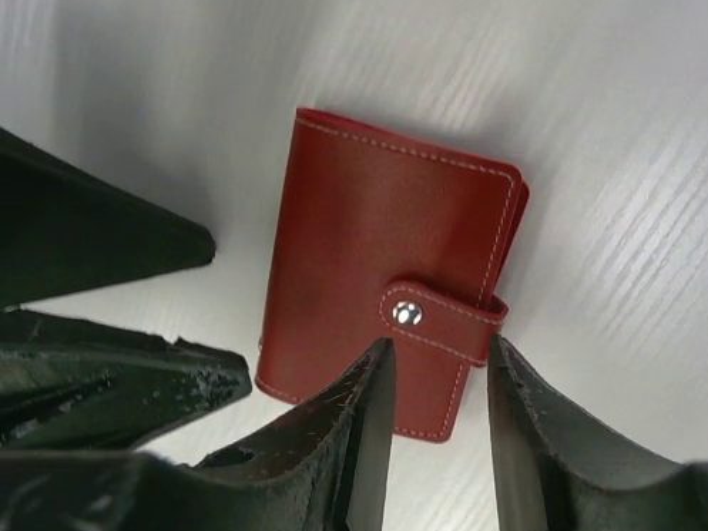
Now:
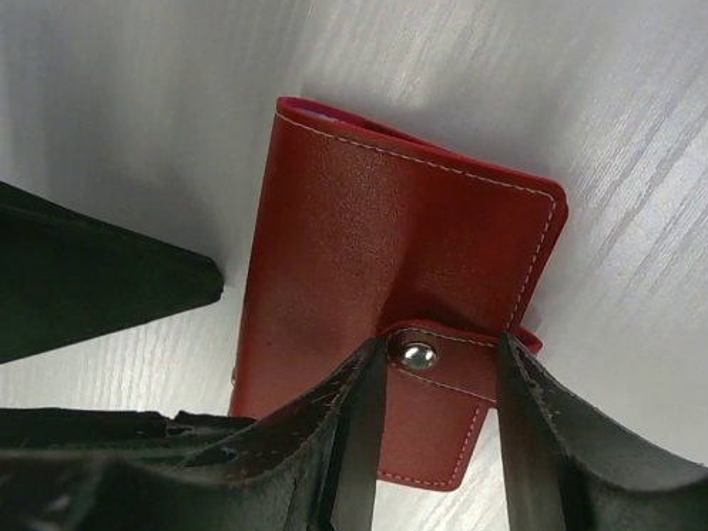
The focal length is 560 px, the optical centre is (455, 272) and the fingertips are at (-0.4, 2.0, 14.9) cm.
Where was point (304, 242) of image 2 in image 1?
[316, 224]
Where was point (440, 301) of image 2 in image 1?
[426, 262]
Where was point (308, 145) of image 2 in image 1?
[321, 145]
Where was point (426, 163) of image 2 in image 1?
[409, 151]
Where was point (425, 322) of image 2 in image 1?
[412, 283]
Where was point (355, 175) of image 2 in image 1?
[357, 167]
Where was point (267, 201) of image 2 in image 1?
[288, 192]
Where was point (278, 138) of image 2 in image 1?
[297, 140]
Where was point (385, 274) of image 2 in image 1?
[380, 239]
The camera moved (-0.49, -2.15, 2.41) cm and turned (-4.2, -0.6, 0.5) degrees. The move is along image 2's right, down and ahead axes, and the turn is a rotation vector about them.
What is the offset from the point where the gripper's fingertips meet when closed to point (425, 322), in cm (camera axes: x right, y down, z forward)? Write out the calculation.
Same point in image 1: (412, 283)
Lens distortion: small
Corrected for the turn = (412, 283) rotated by (4.2, 0.6, -0.5) degrees = (418, 242)
Disparity in y = 242 - 322 = -80 px
Pixels from centre = 242 - 272 = -30 px
Depth = (focal length × move down - pixels from centre × move ahead) / disparity = (560 × (-2.15) - (-30) × 2.41) / (-80) = (-1204 - (-72.3)) / (-80) = -1131.7 / (-80) = 14.1 cm
Right of the camera = (x - centre x) × depth / focal length = (425 - 455) × 14.1 / 560 = -0.8 cm
Down from the camera = (y - centre y) × depth / focal length = (322 - 272) × 14.1 / 560 = 1.3 cm
From the fingertips = (right, down, depth) - fingertips = (-0.8, 1.3, 14.1) - (-0.4, 2.0, 14.9) = (-0.4, -0.7, -0.8) cm
Between the fingers? maybe
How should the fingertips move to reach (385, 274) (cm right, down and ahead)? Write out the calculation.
Same point in image 1: (380, 239)
Lens distortion: small
Corrected for the turn = (380, 239) rotated by (4.2, 0.6, -0.5) degrees = (385, 198)
Disparity in y = 198 - 274 = -76 px
Pixels from centre = 198 - 272 = -74 px
Depth = (focal length × move down - pixels from centre × move ahead) / disparity = (560 × (-2.15) - (-74) × 2.41) / (-76) = (-1204 - (-178.34)) / (-76) = -1025.66 / (-76) = 13.5 cm
Right of the camera = (x - centre x) × depth / focal length = (385 - 455) × 13.5 / 560 = -1.7 cm
Down from the camera = (y - centre y) × depth / focal length = (274 - 272) × 13.5 / 560 = 0.0 cm
From the fingertips = (right, down, depth) - fingertips = (-1.7, 0.0, 13.5) - (-0.4, 2.0, 14.9) = (-1.3, -2.0, -1.4) cm
Between the fingers? no
